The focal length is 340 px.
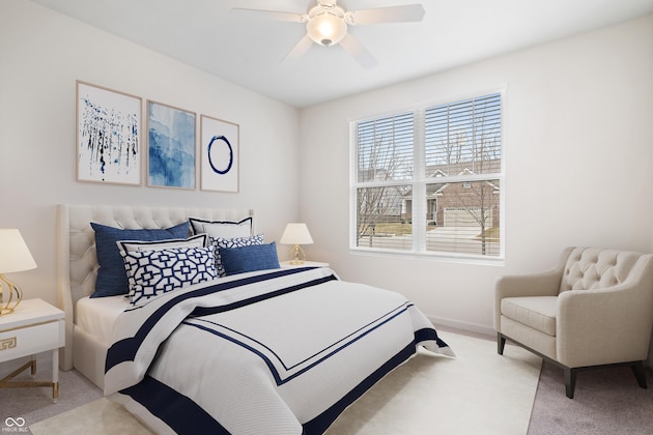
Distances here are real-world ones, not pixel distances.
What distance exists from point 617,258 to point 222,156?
363 centimetres

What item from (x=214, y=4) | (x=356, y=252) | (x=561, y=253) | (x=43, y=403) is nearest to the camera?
(x=43, y=403)

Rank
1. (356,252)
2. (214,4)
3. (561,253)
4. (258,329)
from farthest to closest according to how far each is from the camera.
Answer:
(356,252), (561,253), (214,4), (258,329)

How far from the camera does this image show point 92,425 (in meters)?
1.83

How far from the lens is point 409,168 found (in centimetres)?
393

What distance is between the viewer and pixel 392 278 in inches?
156

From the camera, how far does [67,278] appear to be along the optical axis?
8.22 feet

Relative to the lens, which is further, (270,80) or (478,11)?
(270,80)

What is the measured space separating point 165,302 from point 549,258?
3.10 metres

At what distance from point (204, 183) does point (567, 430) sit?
11.4ft

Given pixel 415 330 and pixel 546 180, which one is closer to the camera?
pixel 415 330

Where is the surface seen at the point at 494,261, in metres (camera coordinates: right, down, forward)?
(1.66, 0.43, 3.33)

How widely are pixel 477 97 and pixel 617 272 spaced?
2002 millimetres

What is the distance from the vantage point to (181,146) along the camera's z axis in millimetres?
3380

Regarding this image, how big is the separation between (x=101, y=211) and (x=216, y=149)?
1337 mm

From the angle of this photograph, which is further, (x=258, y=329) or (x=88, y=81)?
(x=88, y=81)

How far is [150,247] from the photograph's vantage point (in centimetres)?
253

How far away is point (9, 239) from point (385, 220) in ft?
11.0

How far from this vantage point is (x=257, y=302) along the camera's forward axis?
208 cm

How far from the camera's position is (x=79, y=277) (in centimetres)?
260

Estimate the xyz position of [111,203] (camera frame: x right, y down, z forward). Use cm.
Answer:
(-182, -12, 287)

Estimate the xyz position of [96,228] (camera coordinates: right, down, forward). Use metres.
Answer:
(-1.75, 0.08, 2.58)

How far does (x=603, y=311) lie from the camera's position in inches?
83.2
